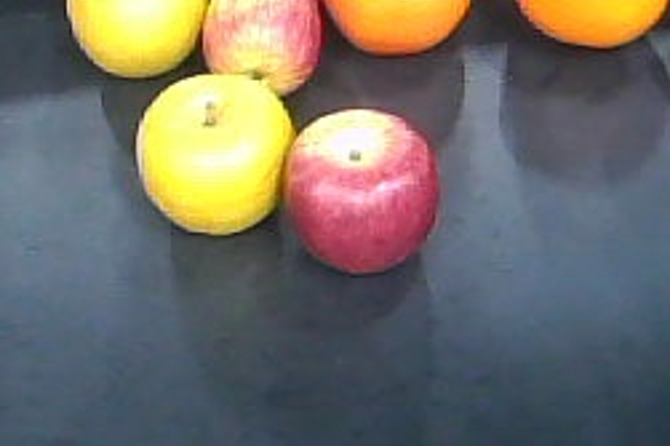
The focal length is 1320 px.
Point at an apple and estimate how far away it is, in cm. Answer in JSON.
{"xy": [359, 169], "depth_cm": 62.8}
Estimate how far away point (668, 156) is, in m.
0.714
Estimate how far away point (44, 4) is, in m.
0.822
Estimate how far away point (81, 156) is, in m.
0.730
